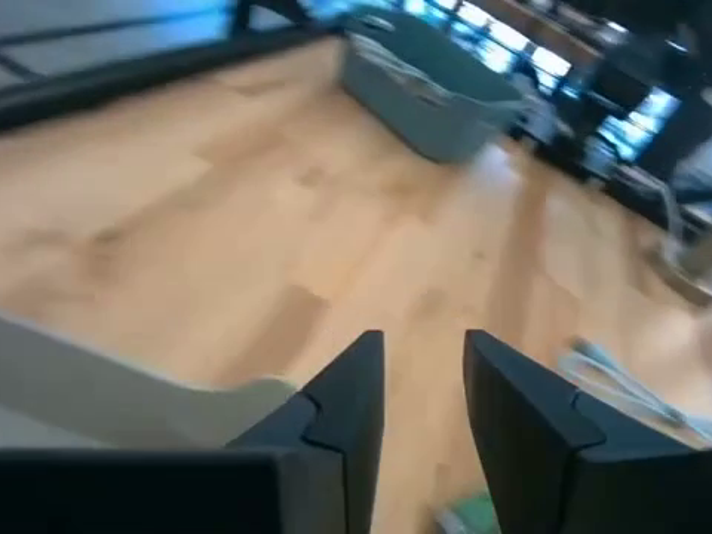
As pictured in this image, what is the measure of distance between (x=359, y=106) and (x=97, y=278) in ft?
1.181

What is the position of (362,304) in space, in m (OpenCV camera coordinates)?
(0.005, 0.025, 0.315)

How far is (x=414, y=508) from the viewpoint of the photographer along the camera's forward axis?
22.9cm

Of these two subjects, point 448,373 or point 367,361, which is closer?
point 367,361

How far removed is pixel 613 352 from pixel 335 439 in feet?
1.289

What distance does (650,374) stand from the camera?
382 mm

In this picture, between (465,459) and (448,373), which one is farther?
(448,373)

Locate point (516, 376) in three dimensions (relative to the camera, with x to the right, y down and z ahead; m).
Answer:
(0.027, 0.018, 0.079)

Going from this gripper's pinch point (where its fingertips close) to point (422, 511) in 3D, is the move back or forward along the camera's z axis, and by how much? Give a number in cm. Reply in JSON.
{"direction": "forward", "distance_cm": 12.0}

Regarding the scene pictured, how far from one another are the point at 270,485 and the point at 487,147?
55.5 centimetres

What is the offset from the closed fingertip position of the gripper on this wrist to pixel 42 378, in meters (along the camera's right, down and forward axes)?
(-0.131, 0.021, 0.072)

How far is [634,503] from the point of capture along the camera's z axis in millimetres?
44

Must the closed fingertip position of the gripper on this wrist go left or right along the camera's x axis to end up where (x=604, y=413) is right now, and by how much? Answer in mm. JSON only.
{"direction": "right", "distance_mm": 19}

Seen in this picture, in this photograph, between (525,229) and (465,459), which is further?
(525,229)

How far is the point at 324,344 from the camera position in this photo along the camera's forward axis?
28.0 centimetres

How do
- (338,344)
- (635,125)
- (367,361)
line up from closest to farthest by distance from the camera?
(367,361) → (338,344) → (635,125)

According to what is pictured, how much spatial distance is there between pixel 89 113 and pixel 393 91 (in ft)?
0.926

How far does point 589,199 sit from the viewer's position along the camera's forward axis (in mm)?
609

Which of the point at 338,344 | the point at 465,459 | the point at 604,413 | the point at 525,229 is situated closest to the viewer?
the point at 604,413

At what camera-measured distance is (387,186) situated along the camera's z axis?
0.435 metres

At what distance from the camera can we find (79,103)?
1.134ft

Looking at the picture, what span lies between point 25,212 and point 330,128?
0.907ft

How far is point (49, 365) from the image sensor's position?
0.177m

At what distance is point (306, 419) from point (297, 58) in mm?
563

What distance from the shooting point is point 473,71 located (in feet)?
1.855

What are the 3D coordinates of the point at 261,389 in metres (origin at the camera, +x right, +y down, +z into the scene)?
(-0.030, 0.039, 0.154)

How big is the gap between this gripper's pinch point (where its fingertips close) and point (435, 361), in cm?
20.2
